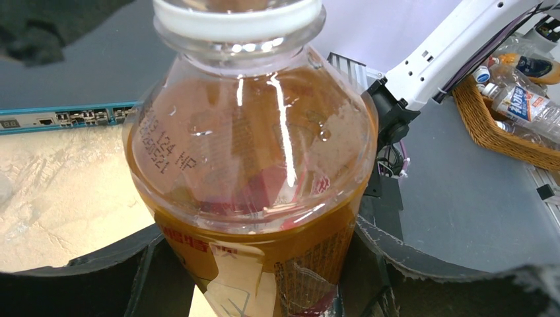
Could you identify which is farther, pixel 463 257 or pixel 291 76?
pixel 463 257

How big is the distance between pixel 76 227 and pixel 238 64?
0.375 meters

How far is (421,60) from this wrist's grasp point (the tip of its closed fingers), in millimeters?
347

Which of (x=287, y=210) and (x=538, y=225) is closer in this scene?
(x=287, y=210)

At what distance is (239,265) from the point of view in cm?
7.1

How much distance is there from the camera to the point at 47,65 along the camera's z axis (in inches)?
15.71

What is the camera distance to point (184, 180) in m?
0.063

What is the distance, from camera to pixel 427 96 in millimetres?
408

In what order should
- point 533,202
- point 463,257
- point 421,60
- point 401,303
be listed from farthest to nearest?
point 533,202
point 463,257
point 421,60
point 401,303

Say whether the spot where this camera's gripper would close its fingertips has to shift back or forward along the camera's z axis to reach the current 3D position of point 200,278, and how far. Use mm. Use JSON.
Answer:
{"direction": "back", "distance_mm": 62}

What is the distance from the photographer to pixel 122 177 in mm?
386

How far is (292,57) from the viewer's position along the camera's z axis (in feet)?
0.217

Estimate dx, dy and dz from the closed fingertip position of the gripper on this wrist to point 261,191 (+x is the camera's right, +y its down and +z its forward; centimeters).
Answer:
(0.2, -1.7, -8.6)

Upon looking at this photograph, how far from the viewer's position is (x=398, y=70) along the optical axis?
41.2cm

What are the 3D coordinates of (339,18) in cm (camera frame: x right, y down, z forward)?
(12.8, -32.4, 65.3)

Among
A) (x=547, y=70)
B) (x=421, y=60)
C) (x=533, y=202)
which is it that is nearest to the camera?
(x=421, y=60)

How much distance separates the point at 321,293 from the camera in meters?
0.103

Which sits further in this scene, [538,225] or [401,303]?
[538,225]

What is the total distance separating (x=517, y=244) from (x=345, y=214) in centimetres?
65.2

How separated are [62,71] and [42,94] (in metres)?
0.049

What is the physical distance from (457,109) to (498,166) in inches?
7.07

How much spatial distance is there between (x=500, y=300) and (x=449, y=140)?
725mm

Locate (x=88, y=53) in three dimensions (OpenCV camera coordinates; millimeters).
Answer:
(-301, -163, 435)

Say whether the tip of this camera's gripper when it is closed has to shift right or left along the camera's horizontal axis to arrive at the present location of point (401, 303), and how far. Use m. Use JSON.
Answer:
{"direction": "right", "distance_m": 0.033}

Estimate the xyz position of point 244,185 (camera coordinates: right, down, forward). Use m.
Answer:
(-0.009, 0.006, 0.063)

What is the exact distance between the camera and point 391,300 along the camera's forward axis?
0.223ft

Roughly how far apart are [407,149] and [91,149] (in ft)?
1.864
